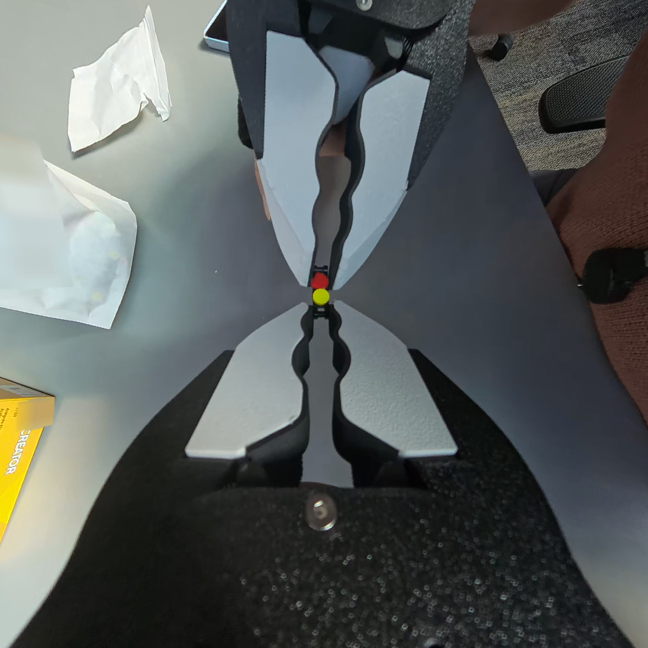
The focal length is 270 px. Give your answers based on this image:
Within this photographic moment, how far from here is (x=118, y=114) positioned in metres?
0.29

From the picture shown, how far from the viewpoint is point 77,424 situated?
0.784 feet

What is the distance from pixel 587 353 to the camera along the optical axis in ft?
0.60

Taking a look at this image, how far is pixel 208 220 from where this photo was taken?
262 mm

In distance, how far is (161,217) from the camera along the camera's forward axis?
10.74 inches

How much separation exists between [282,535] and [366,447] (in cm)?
2.8

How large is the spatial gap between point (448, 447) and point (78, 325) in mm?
333

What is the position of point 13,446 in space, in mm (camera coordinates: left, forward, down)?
(254, 222, 100)

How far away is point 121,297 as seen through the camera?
0.25 metres

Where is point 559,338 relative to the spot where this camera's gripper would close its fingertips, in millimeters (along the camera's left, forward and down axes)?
(-162, 43, 19)

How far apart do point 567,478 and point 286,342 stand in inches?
7.91

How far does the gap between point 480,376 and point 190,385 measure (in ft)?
0.61

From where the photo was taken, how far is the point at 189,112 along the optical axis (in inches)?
11.71

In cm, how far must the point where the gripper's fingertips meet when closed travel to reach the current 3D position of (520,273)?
15.8

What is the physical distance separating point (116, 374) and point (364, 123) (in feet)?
0.90

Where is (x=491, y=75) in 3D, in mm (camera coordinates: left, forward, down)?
(-655, 1065, -975)

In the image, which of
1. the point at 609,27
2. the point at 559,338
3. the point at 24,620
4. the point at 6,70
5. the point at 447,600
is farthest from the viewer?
the point at 609,27

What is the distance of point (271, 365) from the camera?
88mm

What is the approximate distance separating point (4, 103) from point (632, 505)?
2.483 feet

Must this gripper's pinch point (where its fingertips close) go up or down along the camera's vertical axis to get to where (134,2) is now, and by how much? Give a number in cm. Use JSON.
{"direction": "up", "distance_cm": 41.5}

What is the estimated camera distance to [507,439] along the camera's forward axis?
0.07 m

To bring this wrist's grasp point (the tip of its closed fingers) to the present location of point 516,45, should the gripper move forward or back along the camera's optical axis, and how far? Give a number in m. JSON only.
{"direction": "forward", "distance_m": 0.927}

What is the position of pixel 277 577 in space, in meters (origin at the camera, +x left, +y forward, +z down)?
(0.007, 0.042, 0.039)

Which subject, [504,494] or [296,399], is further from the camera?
[296,399]

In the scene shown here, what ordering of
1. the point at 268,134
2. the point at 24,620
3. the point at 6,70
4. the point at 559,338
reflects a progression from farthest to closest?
the point at 6,70
the point at 24,620
the point at 559,338
the point at 268,134

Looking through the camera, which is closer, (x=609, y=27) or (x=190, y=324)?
(x=190, y=324)

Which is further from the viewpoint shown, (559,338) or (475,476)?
(559,338)
